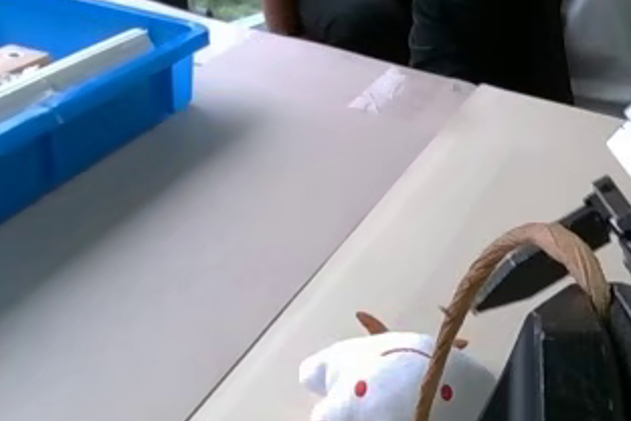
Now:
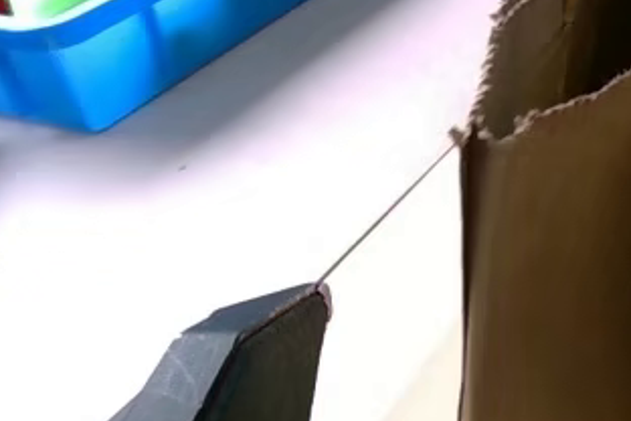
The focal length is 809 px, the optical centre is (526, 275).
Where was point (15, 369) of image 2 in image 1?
out of view
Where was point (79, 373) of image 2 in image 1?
out of view
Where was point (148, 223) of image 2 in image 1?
out of view
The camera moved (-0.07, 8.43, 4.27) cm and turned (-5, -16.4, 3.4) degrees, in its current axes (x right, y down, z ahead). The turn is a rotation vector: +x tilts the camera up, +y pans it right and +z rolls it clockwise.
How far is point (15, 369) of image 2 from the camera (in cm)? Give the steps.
In image 1: out of view, so can't triangulate
Depth by eye: about 26.1 cm
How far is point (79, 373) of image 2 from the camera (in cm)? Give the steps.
In image 1: out of view, so can't triangulate
Depth by eye: about 25.7 cm
